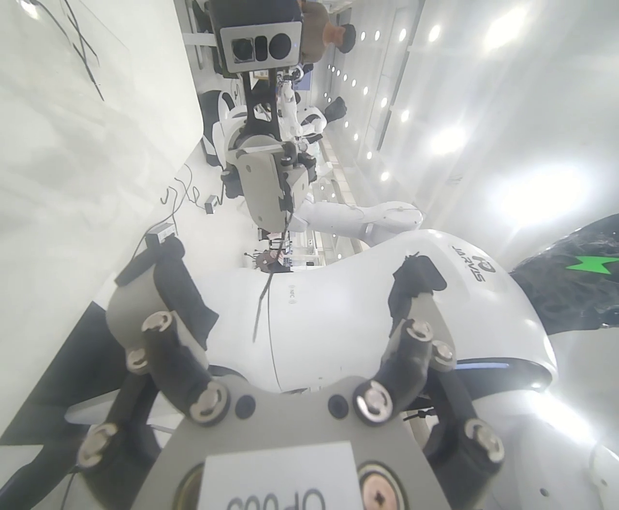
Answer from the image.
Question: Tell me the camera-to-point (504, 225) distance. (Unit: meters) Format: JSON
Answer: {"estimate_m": 3.38}

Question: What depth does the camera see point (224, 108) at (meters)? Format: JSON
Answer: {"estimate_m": 2.09}

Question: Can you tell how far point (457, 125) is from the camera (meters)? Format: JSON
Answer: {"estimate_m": 3.90}

